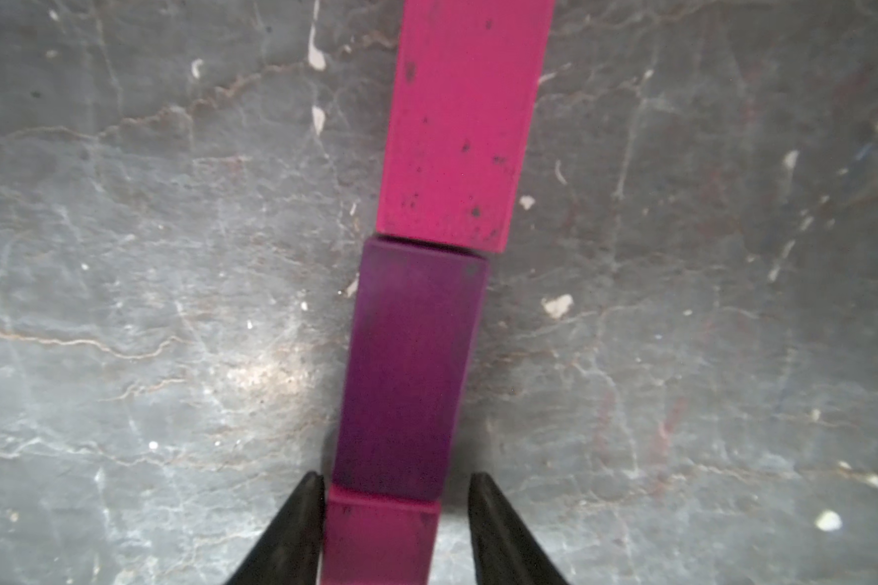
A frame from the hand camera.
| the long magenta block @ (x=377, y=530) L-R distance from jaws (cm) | left: 0.7 |
